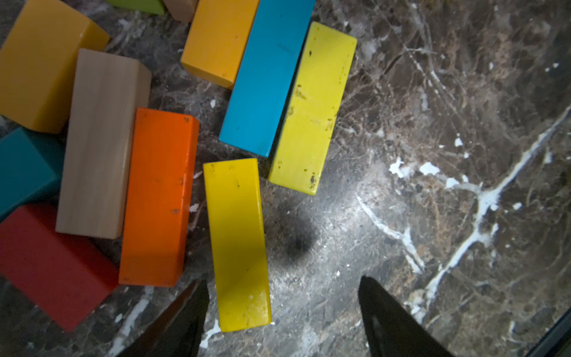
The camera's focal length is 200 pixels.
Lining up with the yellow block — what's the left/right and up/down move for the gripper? Left 2.4 cm; up 0.4 cm
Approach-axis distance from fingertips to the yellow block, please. 2.3 cm
